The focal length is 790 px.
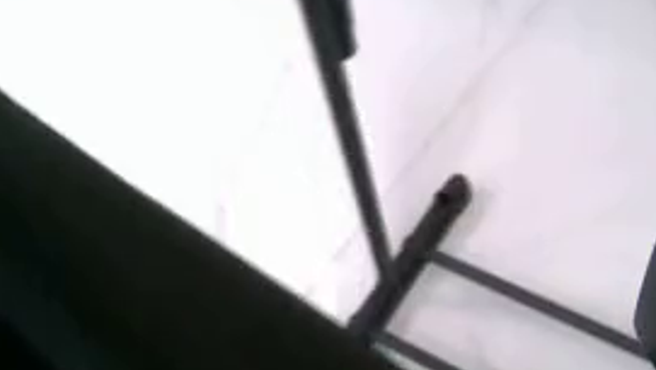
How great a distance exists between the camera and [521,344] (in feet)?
3.410

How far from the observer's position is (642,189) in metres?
1.144

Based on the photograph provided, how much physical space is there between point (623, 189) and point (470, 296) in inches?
10.75

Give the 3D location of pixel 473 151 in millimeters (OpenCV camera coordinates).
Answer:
(222, -49, 1243)

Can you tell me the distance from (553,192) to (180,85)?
0.683 meters

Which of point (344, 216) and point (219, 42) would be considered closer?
point (344, 216)

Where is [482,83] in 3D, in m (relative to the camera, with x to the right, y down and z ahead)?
(0.248, -0.160, 1.314)

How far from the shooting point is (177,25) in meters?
1.542

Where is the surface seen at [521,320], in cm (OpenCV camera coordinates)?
(26.0, 18.4, 105.8)

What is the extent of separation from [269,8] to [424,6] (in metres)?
0.289

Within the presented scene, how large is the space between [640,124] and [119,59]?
928 mm

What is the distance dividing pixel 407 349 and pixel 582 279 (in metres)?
0.256

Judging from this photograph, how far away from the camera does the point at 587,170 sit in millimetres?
1182

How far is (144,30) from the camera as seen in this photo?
1.553 m

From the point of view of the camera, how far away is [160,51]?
59.35 inches

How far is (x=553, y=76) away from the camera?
1.294 meters

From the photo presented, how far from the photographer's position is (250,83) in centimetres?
141.6

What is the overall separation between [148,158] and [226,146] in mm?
140

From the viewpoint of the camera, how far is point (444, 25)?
140.6 cm
